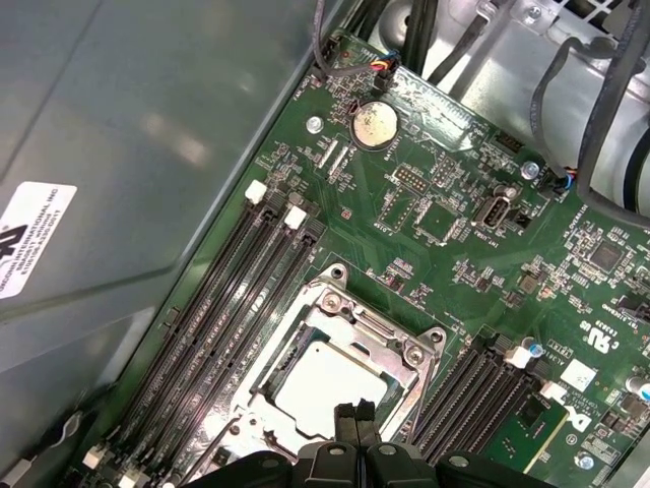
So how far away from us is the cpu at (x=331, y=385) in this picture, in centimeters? 18.6 cm
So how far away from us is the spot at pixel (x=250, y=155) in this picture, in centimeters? 18.8 cm
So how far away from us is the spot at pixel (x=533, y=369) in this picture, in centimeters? 17.4 cm
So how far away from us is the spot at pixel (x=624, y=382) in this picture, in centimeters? 18.7 cm
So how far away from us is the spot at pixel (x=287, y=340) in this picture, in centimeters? 19.3 cm
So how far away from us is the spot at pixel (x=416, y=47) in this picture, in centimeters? 19.0 cm
